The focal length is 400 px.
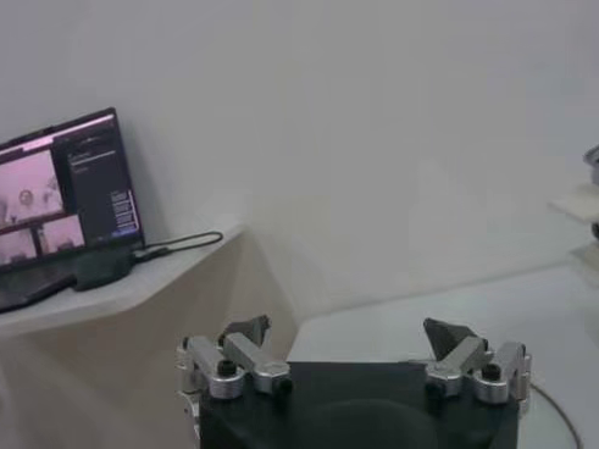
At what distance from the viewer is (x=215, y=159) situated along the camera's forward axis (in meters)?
0.747

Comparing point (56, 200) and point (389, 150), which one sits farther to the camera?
point (56, 200)

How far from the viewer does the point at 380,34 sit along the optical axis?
0.634 metres

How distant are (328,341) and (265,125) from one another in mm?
382

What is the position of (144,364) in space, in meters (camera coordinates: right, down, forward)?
(-0.328, 0.297, 0.878)

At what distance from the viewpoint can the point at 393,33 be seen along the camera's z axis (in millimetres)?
629

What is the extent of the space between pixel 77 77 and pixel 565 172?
876 millimetres

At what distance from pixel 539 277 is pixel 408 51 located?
0.420 meters

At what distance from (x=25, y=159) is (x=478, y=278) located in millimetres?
869

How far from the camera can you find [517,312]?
541 millimetres

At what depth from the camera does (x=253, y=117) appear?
71.4cm

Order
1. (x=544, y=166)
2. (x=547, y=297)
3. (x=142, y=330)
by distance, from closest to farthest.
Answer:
(x=547, y=297), (x=544, y=166), (x=142, y=330)

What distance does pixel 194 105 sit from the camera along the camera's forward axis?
735mm

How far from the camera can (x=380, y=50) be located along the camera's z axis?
63.9cm

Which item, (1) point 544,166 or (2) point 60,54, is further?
(2) point 60,54

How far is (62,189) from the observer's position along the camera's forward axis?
0.785 m

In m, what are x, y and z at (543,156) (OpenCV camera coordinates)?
(0.392, -0.109, 0.611)

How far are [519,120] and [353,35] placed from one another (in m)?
0.299

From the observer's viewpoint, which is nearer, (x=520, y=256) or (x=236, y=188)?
(x=520, y=256)

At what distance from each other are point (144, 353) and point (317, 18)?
0.737 meters

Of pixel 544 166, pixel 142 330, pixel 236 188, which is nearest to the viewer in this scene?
pixel 544 166

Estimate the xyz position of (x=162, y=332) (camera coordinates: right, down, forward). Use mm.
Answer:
(-280, 223, 851)

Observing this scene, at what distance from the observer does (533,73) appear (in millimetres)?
592
